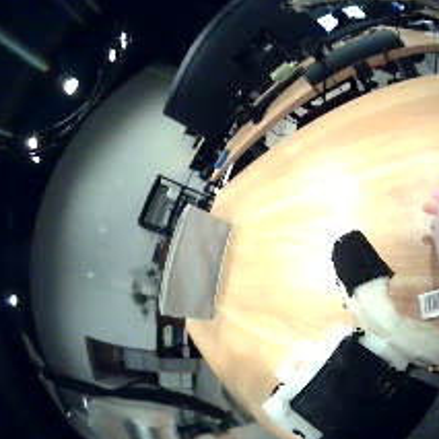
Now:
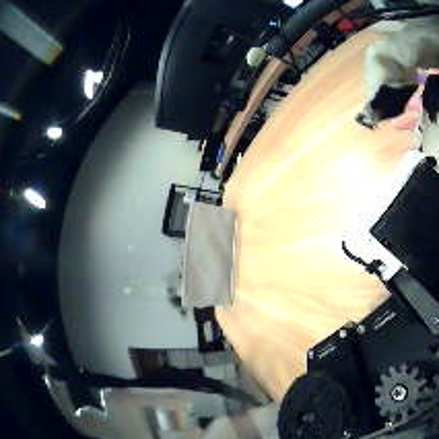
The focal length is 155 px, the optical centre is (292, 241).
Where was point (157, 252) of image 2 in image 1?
[128, 242]
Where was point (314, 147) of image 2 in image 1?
[335, 191]
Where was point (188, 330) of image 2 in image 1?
[148, 331]
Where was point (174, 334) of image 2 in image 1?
[132, 332]
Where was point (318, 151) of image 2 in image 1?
[339, 197]
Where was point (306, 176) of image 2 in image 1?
[323, 216]
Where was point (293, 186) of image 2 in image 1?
[308, 222]
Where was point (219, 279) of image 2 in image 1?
[203, 291]
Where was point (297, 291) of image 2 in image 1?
[302, 321]
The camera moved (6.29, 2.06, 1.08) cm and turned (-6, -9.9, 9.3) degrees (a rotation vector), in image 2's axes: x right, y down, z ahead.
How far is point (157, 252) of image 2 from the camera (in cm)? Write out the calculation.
Same point in image 1: (128, 242)
Lens distortion: too large to triangulate
Estimated depth ≈ 206.0 cm
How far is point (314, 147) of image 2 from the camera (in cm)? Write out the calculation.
Same point in image 1: (335, 191)
Lens distortion: too large to triangulate
Estimated depth ≈ 21.3 cm
